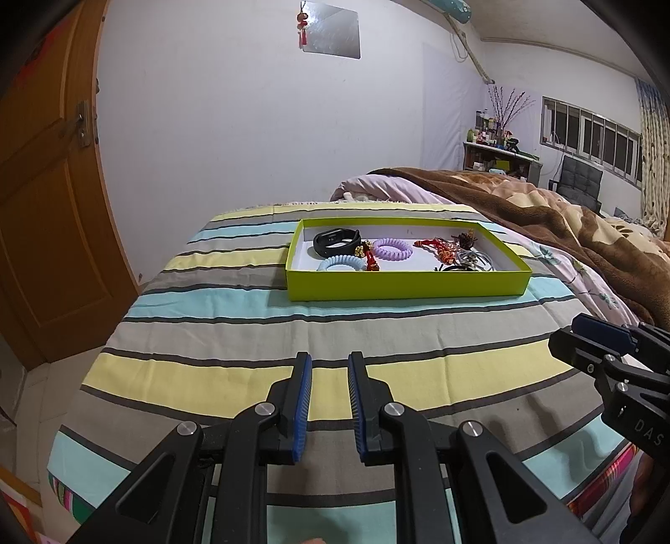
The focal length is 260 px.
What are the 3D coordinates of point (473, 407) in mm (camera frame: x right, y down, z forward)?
(98, 80, 147)

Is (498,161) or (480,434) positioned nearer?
(480,434)

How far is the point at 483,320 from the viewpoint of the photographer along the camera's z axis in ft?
0.727

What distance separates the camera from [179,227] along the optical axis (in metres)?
1.113

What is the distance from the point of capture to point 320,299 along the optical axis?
0.250 meters

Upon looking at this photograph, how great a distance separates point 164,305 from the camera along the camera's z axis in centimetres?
24.7

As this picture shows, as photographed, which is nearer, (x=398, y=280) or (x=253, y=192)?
(x=398, y=280)

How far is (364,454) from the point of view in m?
0.065

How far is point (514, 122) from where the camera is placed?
1.669m

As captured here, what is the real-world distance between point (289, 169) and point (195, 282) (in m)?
1.207

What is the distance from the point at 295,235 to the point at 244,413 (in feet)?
0.860

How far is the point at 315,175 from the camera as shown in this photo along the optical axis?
4.565ft

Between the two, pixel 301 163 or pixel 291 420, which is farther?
pixel 301 163

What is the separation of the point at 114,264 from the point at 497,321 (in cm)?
112.0

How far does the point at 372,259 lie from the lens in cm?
27.0

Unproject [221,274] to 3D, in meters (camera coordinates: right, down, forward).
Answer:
(-0.137, -0.022, 0.296)

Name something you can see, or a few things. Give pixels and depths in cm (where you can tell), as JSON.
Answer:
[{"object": "lime-green shallow box", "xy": [406, 282], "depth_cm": 23.7}, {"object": "purple coil hair tie", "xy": [392, 248]}, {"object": "blue coil hair tie", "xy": [340, 260]}, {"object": "brown blanket", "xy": [565, 218]}, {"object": "striped cover", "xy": [335, 334], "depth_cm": 21.5}, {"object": "wooden door", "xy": [42, 188]}]

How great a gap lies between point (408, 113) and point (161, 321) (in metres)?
1.972
